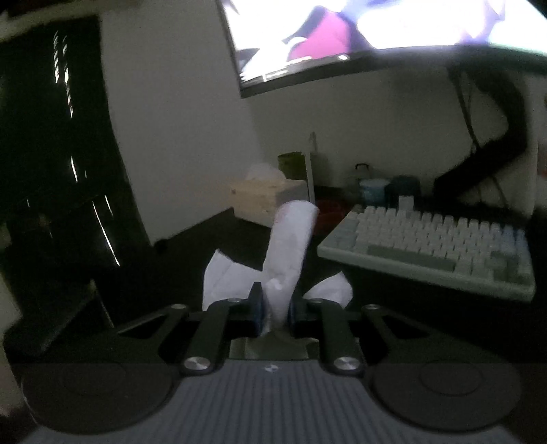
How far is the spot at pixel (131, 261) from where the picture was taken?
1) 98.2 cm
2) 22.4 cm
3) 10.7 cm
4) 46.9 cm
4

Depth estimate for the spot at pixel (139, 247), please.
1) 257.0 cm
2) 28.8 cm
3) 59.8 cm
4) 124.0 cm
4

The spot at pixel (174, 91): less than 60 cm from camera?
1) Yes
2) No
2

